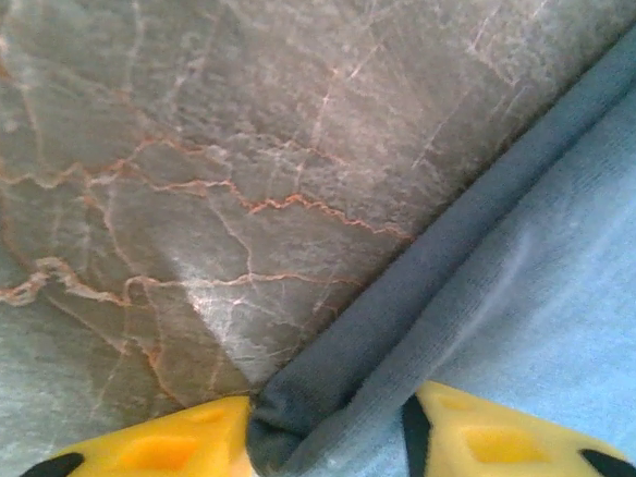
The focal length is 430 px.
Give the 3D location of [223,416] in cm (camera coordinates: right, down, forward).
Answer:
(-1.7, 3.3, 7.8)

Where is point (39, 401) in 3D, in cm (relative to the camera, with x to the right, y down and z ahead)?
(-4.6, 2.7, 7.1)

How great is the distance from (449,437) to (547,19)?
0.222 ft

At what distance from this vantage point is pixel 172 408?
0.275 ft

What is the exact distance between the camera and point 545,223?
7.8 centimetres

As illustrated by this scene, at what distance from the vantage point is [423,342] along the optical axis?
7.8 cm

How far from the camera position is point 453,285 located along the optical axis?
7.8 cm

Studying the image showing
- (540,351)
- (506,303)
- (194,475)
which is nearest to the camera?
(194,475)

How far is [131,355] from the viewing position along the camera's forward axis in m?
0.07

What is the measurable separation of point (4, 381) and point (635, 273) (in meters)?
0.14

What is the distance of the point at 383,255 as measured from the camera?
8.2cm

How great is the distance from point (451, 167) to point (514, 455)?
1.98 inches

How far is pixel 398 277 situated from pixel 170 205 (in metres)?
0.04

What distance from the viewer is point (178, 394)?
3.24 inches

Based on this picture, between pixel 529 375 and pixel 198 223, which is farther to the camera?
pixel 529 375

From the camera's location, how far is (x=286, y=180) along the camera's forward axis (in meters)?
0.07

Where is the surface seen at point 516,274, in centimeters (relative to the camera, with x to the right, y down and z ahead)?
(4.0, 0.7, 8.5)

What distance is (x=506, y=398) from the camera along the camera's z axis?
11.8 cm

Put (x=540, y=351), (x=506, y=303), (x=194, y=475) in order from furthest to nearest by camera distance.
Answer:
1. (x=540, y=351)
2. (x=506, y=303)
3. (x=194, y=475)

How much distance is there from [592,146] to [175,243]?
2.85 inches

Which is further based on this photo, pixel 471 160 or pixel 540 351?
pixel 540 351

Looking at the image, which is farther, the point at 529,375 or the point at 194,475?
the point at 529,375
